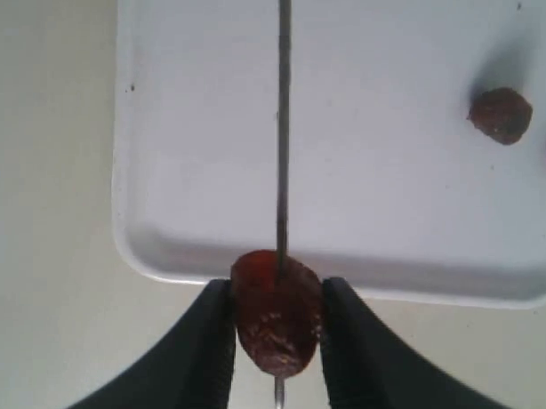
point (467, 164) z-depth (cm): 23.6
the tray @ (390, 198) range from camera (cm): 23.8
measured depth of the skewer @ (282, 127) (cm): 21.9
